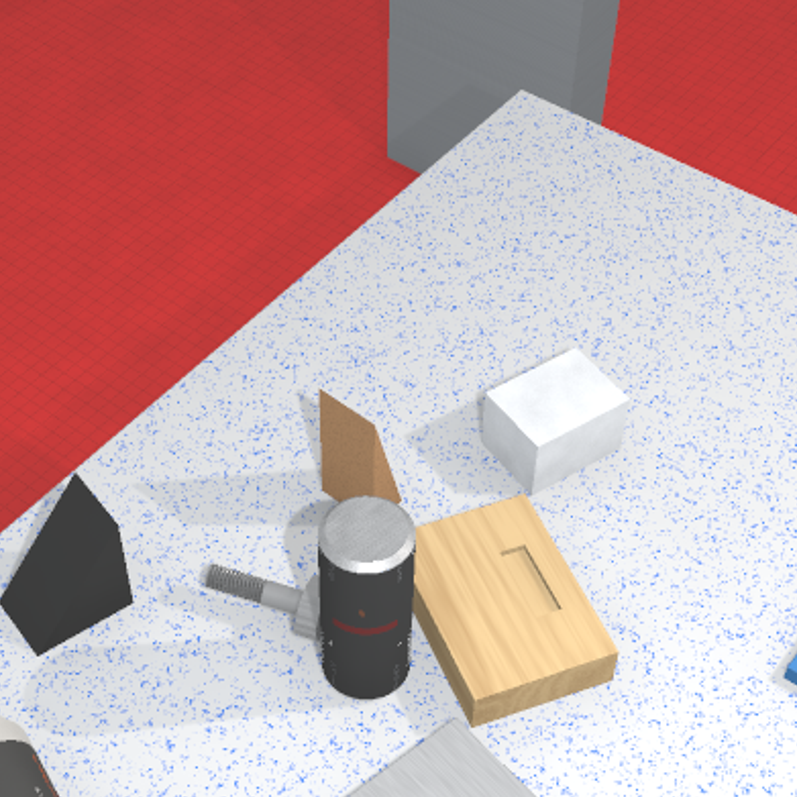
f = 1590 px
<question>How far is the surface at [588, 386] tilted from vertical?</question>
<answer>around 90 deg</answer>
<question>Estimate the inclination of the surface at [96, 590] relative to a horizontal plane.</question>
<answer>around 90 deg</answer>
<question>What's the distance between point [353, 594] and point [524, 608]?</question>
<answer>around 5.4 in</answer>
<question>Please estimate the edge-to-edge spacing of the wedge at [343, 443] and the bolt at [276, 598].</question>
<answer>around 2.6 in</answer>
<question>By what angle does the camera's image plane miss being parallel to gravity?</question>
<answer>around 47 deg</answer>
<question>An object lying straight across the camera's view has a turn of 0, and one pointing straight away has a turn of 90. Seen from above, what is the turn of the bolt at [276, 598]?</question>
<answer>around 19 deg</answer>
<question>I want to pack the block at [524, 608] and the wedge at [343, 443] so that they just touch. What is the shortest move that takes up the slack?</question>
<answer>around 1.3 in</answer>
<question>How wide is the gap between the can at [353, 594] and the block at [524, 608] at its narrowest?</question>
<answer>around 0.6 in</answer>
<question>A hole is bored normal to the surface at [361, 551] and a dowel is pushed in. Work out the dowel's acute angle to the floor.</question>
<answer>around 89 deg</answer>
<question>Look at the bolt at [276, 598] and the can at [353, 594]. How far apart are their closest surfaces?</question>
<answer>around 0.2 in</answer>
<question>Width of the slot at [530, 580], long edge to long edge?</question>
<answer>around 0.7 in</answer>
